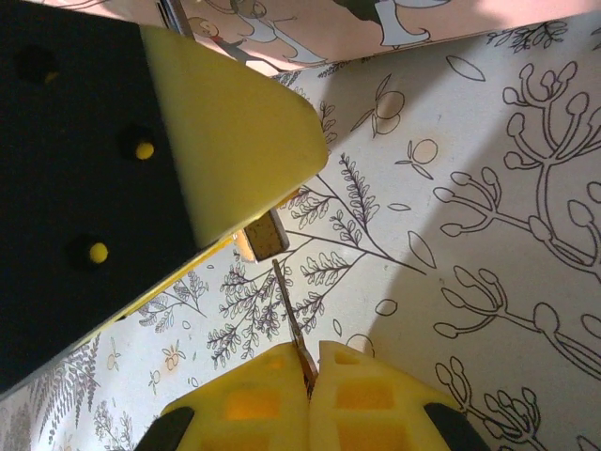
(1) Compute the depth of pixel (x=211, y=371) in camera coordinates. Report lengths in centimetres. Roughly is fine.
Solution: 14 cm
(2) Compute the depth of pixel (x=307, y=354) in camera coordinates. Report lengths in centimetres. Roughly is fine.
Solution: 8 cm
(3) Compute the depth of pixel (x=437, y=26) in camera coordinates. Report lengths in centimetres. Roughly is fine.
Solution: 9 cm
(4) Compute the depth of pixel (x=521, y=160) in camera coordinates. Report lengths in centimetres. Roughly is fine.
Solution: 8 cm
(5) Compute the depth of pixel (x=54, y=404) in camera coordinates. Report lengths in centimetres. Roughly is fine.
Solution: 24 cm
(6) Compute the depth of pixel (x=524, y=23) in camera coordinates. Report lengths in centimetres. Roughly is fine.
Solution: 8 cm
